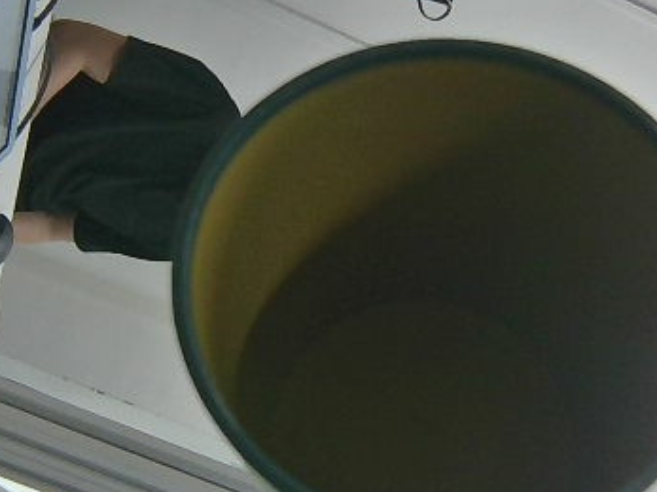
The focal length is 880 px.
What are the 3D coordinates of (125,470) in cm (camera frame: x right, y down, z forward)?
(-12.6, 14.0, 55.8)

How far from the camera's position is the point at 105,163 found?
67.71 inches

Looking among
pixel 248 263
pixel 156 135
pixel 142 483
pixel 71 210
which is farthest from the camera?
pixel 71 210

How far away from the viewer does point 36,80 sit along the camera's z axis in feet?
4.11

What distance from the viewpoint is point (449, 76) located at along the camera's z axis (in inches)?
5.20

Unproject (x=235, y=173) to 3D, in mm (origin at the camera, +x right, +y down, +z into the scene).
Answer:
(-13, -10, 125)

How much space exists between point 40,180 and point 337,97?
1699 mm

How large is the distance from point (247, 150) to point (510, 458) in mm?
90

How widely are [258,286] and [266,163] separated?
0.03 meters

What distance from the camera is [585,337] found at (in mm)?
161

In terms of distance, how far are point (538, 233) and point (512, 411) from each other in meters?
0.04

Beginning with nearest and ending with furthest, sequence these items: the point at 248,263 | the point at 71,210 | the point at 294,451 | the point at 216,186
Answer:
the point at 216,186 → the point at 248,263 → the point at 294,451 → the point at 71,210

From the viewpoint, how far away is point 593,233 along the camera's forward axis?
0.14m

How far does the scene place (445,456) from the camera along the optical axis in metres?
0.18

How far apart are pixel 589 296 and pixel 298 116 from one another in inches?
2.50

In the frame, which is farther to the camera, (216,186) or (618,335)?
(618,335)

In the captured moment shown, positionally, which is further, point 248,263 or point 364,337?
point 364,337

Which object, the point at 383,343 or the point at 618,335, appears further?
the point at 383,343

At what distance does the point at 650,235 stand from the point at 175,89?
156.5cm

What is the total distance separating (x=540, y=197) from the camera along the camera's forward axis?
0.488ft

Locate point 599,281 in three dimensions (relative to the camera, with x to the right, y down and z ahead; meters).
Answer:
(0.047, 0.006, 0.150)

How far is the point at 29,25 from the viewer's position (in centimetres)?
101.9

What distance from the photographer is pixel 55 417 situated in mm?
562
